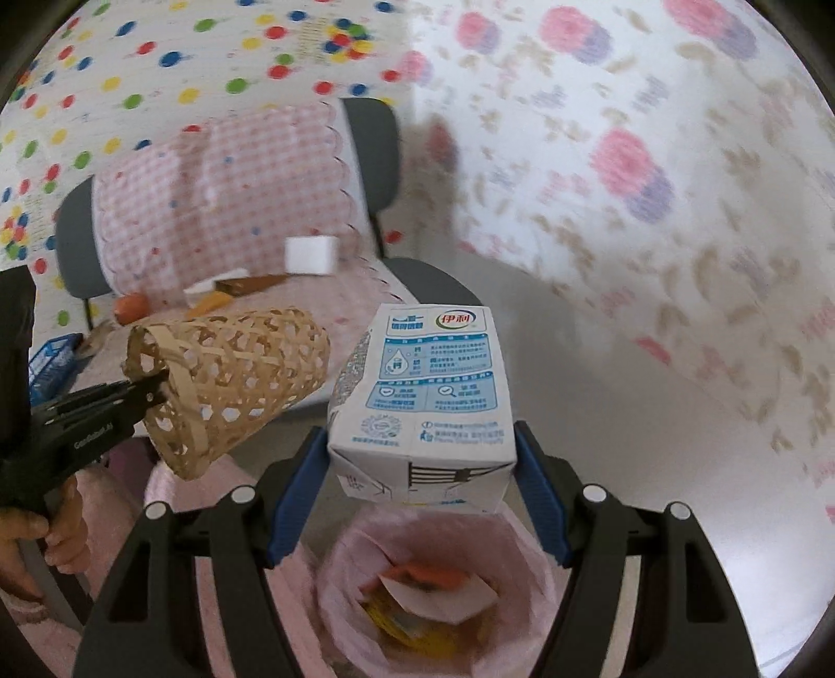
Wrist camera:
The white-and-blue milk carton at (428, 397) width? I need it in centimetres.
6.7 cm.
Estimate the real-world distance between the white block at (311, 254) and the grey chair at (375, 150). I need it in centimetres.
24.2 cm.
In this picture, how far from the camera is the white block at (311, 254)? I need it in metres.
0.533 m.
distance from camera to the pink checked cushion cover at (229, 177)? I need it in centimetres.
46.1 cm.
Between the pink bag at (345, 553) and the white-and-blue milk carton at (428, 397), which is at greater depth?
The pink bag.
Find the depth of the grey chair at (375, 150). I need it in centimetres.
53.5 cm.
